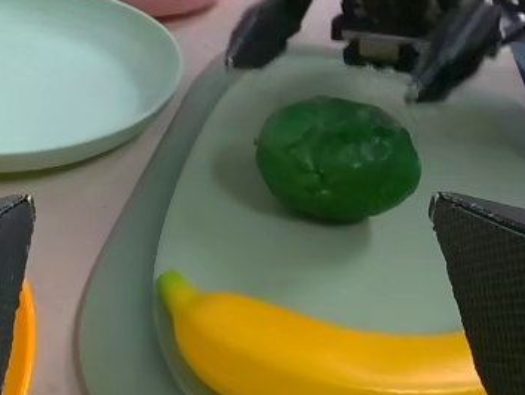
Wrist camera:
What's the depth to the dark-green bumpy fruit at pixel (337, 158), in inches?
About 9.2 in from the camera.
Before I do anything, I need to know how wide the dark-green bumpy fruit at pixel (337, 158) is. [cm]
Probably around 6.3 cm.
